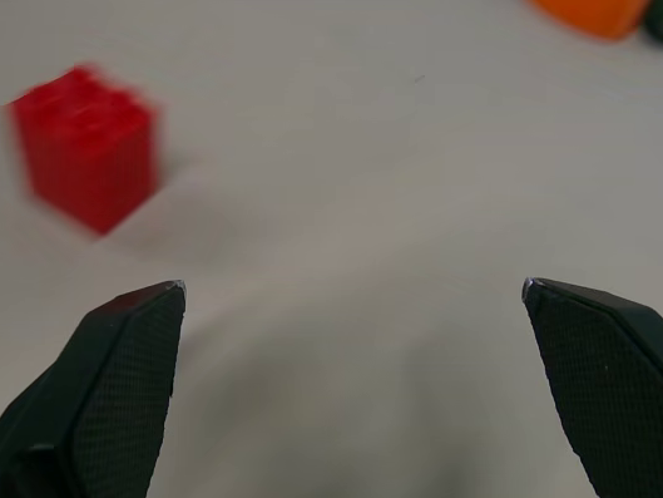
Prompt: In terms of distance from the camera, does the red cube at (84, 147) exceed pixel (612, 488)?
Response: Yes.

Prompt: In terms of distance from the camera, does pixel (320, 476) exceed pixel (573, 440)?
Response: Yes.

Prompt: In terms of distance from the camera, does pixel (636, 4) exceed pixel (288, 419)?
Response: Yes.

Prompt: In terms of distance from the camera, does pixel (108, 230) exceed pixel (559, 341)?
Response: Yes.

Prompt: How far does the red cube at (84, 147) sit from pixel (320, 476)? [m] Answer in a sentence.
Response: Measured in 3D, the distance from pixel (320, 476) to the red cube at (84, 147) is 0.107 meters.

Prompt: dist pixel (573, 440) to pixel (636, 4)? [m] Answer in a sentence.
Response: The distance separating pixel (573, 440) and pixel (636, 4) is roughly 0.441 meters.

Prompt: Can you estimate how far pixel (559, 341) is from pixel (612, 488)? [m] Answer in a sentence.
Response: The straight-line distance between pixel (612, 488) and pixel (559, 341) is 0.024 meters.

